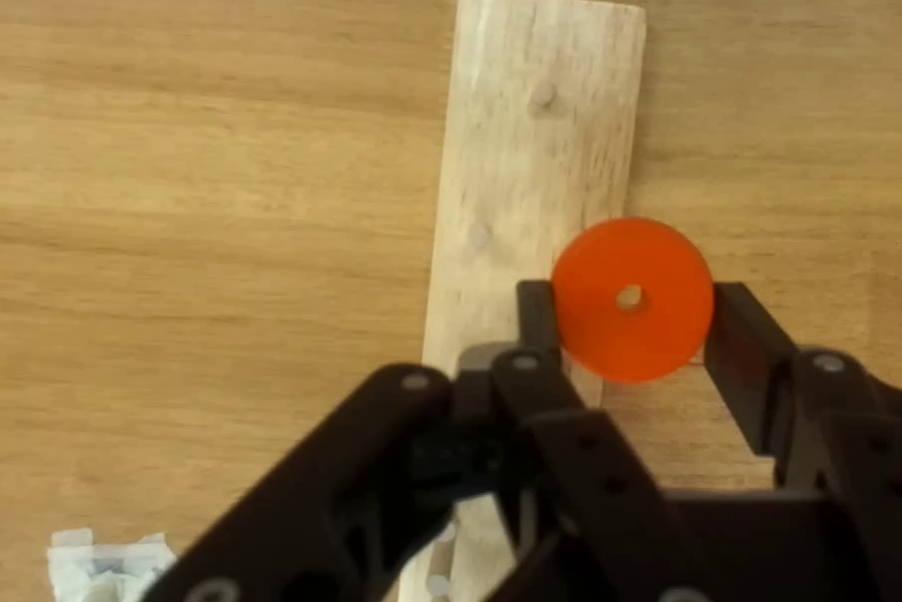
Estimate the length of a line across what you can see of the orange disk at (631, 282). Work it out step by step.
True size ≈ 3.6 cm
Edges: (622, 219), (647, 380)
Size in pixels = sqrt((647 - 622)^2 + (380 - 219)^2) = 163 px
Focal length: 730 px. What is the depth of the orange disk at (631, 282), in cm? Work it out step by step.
Distance from the camera = focal length * true size / size in pixels = 730 * 3.6 / 163 = 16.1 cm
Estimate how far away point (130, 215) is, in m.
0.220
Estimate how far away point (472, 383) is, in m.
0.128
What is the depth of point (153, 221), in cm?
22.1
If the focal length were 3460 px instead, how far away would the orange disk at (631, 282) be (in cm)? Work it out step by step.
Distance from the camera = focal length * true size / size in pixels = 3460 * 3.6 / 163 = 76.4 cm
